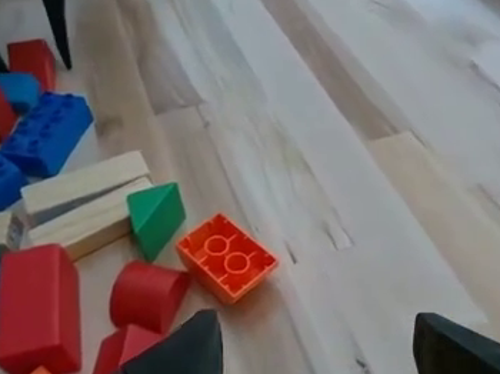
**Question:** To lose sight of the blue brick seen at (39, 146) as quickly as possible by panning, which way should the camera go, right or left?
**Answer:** right

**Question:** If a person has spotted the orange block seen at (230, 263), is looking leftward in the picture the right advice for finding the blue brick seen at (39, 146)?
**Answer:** yes

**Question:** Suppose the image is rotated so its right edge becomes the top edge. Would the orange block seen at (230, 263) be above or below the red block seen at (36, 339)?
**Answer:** above

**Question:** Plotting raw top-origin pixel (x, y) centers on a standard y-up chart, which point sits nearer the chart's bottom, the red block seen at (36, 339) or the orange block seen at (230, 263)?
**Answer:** the orange block

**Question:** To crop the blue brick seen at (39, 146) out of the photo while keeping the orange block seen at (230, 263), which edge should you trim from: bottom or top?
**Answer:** top

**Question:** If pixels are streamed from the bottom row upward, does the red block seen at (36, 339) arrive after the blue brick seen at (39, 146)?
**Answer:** no

